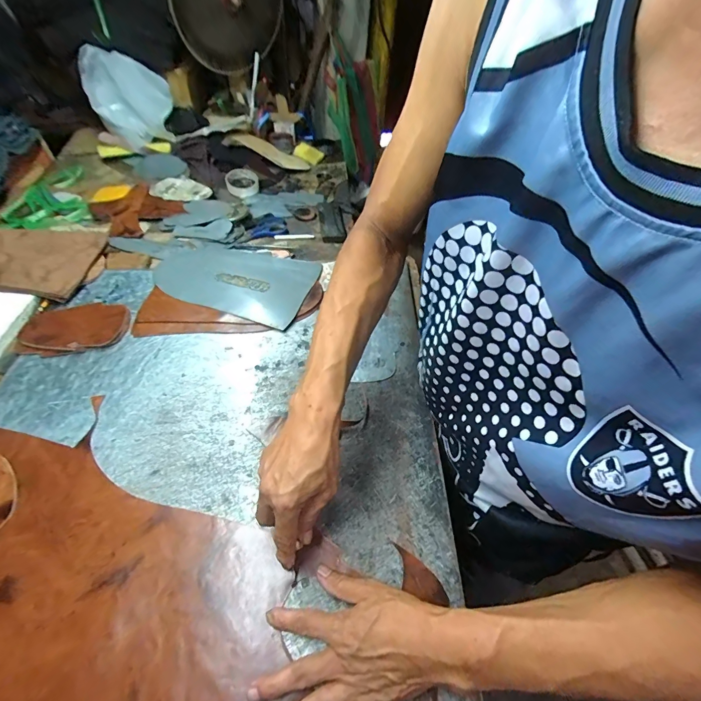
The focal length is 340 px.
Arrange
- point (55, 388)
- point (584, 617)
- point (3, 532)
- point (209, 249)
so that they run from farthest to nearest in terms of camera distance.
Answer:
1. point (209, 249)
2. point (55, 388)
3. point (3, 532)
4. point (584, 617)

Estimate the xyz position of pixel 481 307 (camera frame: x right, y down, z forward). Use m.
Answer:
(0.098, -0.032, 0.259)

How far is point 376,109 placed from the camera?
116.2 cm

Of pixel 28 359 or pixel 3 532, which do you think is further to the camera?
pixel 28 359

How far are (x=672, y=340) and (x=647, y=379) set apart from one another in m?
0.027

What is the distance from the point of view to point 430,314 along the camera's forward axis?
34.5 centimetres

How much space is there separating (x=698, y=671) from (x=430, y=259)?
323 mm

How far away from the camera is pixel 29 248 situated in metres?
0.641

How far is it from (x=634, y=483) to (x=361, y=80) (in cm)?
126.3

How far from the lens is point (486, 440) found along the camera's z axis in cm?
30.3

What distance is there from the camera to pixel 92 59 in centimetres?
84.8

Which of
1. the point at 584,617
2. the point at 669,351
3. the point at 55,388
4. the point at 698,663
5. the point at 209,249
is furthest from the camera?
the point at 209,249

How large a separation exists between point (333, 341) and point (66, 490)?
1.214 feet

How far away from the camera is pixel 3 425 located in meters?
0.462

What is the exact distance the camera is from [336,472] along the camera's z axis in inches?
13.24

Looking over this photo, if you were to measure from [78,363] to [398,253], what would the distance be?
19.97 inches

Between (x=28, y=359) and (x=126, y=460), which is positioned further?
(x=28, y=359)

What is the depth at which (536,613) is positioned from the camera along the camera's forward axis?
0.858ft

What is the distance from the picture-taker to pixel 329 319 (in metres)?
0.372

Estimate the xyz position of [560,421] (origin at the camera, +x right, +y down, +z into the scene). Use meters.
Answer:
(0.148, 0.050, 0.243)

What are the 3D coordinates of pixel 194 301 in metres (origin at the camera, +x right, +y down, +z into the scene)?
(-0.274, -0.085, 0.606)

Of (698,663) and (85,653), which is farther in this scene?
(85,653)
